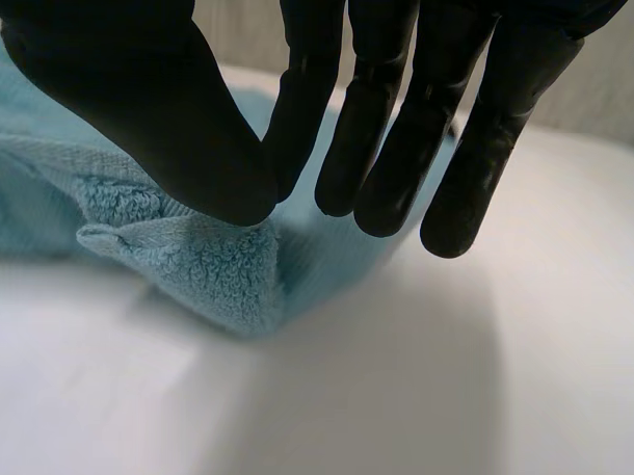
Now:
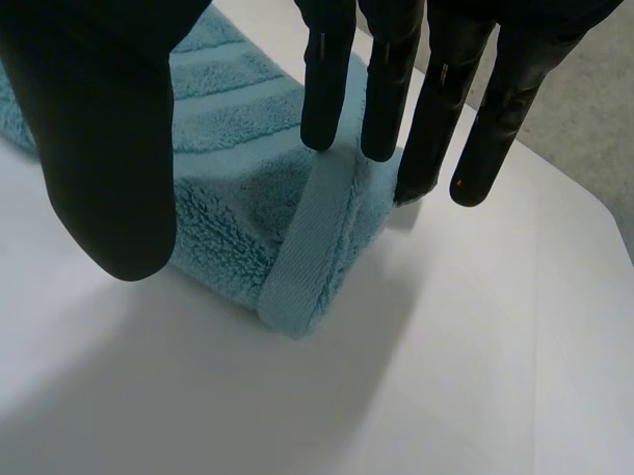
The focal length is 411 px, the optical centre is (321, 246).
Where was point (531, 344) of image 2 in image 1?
out of view
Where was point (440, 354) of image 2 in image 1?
out of view
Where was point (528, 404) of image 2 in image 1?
out of view
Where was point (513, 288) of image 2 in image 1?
out of view
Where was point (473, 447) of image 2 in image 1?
out of view
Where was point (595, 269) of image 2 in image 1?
out of view
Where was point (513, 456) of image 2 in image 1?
out of view
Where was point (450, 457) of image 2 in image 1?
out of view
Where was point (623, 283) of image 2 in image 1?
out of view
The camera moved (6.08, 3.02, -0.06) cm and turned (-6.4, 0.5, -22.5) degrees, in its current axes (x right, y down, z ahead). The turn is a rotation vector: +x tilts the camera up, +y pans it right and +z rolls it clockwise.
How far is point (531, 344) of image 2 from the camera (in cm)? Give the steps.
In image 1: out of view, so can't triangulate
Depth by eye ≈ 22.0 cm
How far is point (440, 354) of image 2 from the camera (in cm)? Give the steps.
In image 1: out of view, so can't triangulate
Depth by eye ≈ 17.8 cm
